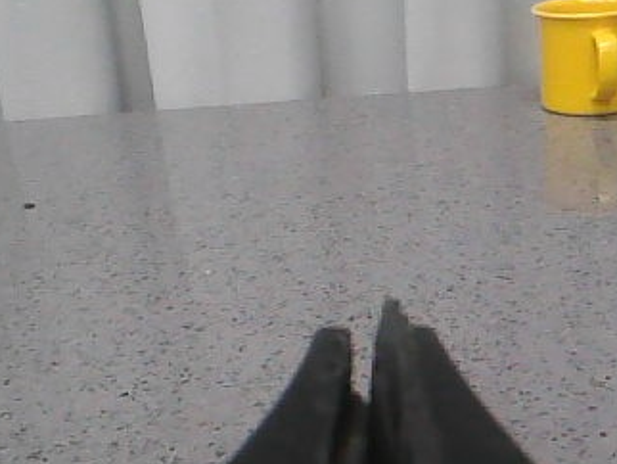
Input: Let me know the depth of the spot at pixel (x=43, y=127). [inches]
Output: approximately 29.1 inches
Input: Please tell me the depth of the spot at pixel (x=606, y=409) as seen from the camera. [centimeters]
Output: approximately 29.0 centimeters
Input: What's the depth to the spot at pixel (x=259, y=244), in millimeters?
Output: approximately 456 millimeters
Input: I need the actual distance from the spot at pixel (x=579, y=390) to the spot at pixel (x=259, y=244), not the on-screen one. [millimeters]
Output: approximately 195 millimeters
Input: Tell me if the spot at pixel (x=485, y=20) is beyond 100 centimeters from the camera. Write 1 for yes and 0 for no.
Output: 0
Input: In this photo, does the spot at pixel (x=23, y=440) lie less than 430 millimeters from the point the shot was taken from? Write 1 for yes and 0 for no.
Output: 1
